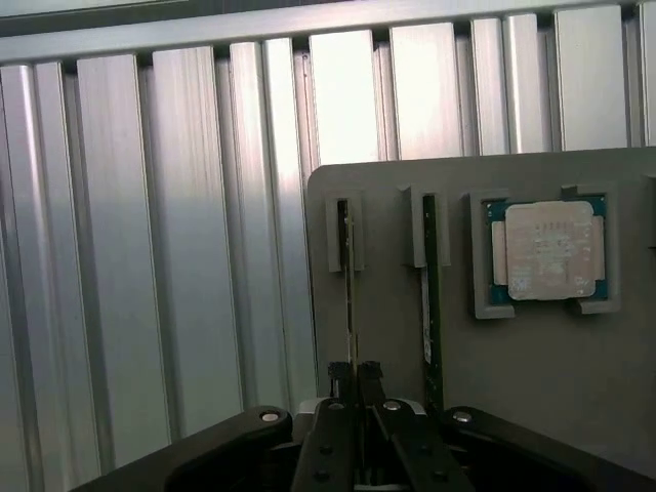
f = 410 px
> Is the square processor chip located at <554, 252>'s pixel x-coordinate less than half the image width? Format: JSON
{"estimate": "no"}
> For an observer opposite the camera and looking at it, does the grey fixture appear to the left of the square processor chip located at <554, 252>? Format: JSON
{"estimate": "no"}
